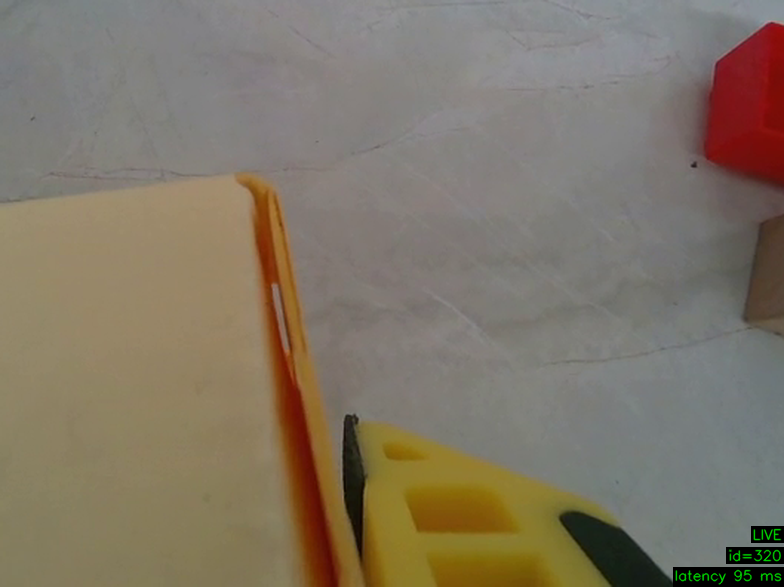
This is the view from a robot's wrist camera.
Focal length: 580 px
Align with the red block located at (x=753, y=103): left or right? Right!
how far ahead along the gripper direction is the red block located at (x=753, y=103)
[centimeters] Something like 7.7cm.
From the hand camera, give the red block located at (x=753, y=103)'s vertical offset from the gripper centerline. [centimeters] Approximately 3.8cm up.
